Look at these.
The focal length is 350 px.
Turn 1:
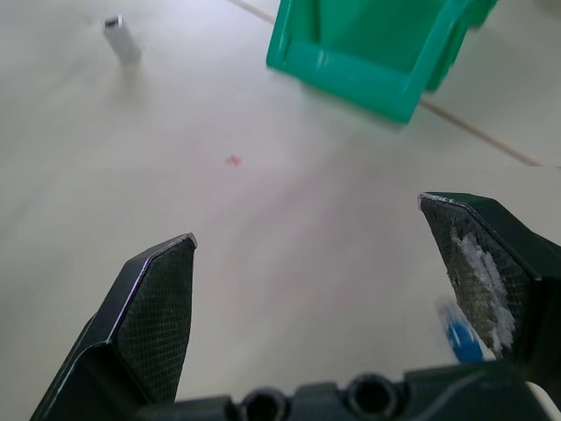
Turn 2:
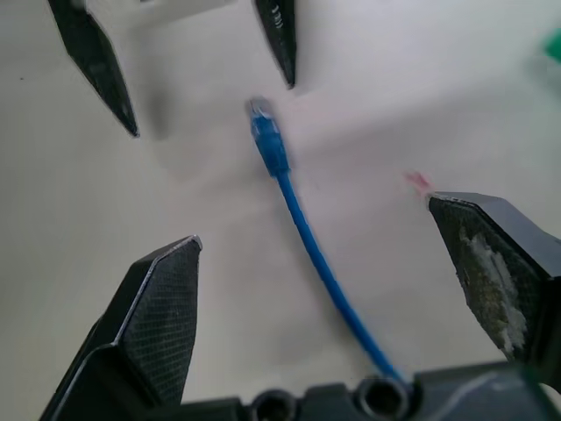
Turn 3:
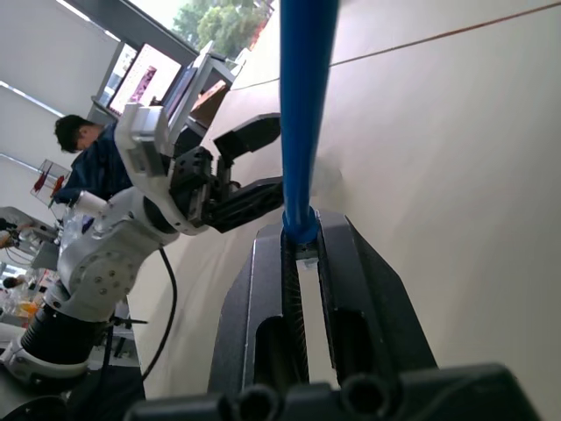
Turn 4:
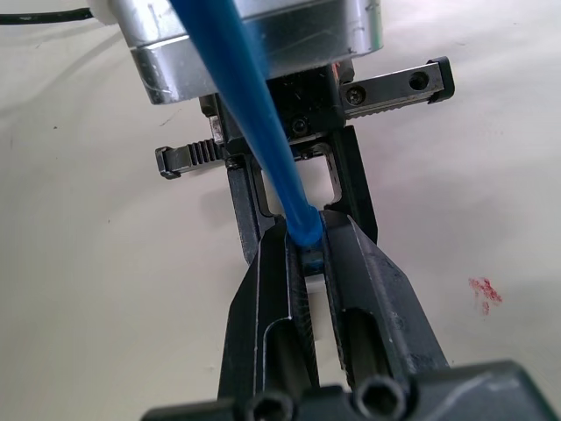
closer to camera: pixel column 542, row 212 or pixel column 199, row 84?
Pixel column 199, row 84 is closest.

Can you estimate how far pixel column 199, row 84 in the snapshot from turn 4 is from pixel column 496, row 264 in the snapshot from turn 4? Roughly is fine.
Approximately 13 centimeters.

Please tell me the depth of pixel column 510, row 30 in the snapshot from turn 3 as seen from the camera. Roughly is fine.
Maybe 22 centimeters.

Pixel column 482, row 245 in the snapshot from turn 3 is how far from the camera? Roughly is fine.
16 centimeters from the camera.

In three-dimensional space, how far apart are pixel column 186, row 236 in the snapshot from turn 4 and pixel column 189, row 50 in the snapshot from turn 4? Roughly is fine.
Around 10 centimeters.

